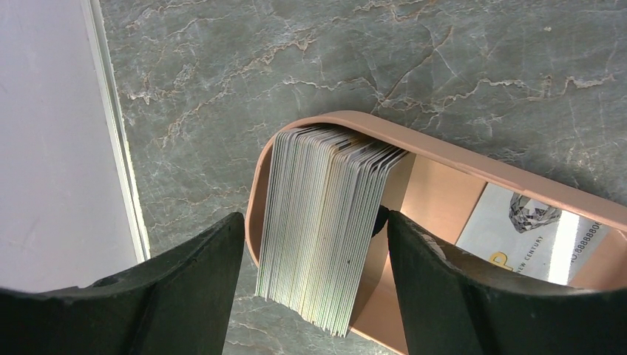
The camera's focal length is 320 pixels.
Prompt: depth of the spot at pixel (344,161)
Response: 11.9 cm.

Prompt: What depth would a depth sensor at the camera report for the salmon-pink oval tray @ (444,151)?
Response: 13.4 cm.

Prompt: The spot at pixel (336,59) and the salmon-pink oval tray @ (444,151): distance?
Response: 7.7 cm.

Prompt: How far does the spot at pixel (468,97) lie from the point of view of this shot?
Response: 15.2 cm.

Prompt: The spot at pixel (510,135) or the spot at pixel (438,318): which one is nearer the camera?
Response: The spot at pixel (438,318).

Prompt: Which has the larger depth value, the spot at pixel (336,59) or the spot at pixel (407,289)?
Response: The spot at pixel (336,59).

Prompt: Distance between the spot at pixel (438,318) and the spot at pixel (468,97) please
Response: 10.9 cm.

